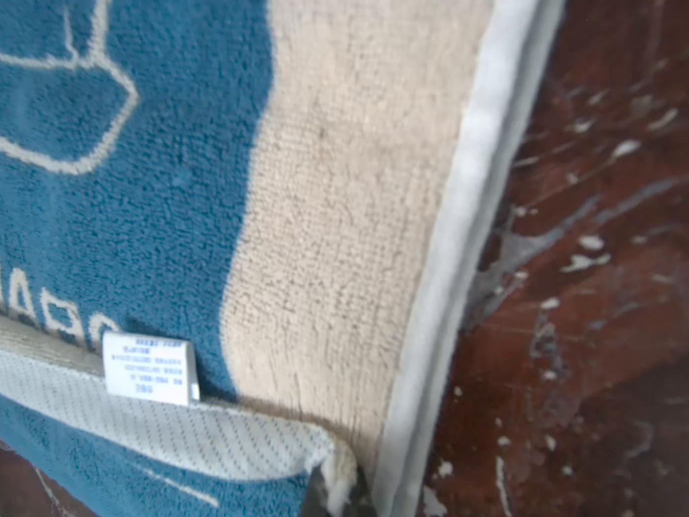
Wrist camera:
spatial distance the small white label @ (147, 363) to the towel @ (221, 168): 6.2 cm.
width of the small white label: 2.0 cm.
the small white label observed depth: 10.4 cm.
